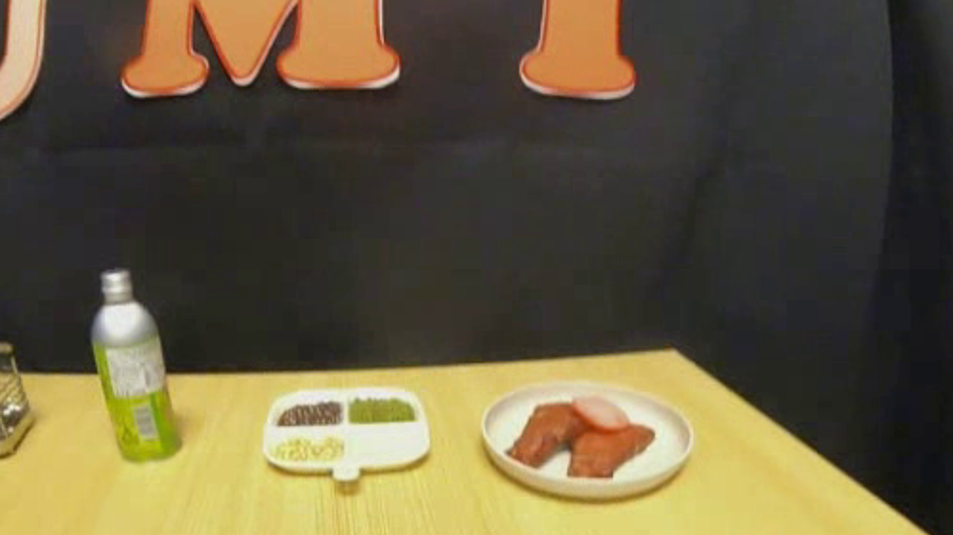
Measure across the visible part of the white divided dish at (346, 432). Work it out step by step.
Physical size ~ 15.8 cm
Edges: (264, 433), (428, 433)
Size in pixels = 428 - 264 = 164 px
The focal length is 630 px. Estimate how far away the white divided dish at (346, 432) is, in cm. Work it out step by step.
Depth = focal length * physical size / size in pixels = 630 * 15.8 / 164 = 60.7 cm
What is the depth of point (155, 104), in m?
0.693
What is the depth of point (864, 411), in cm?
85.6
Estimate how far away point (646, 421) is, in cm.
59.7
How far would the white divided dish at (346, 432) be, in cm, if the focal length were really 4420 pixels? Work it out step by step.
Depth = focal length * physical size / size in pixels = 4420 * 15.8 / 164 = 425.8 cm
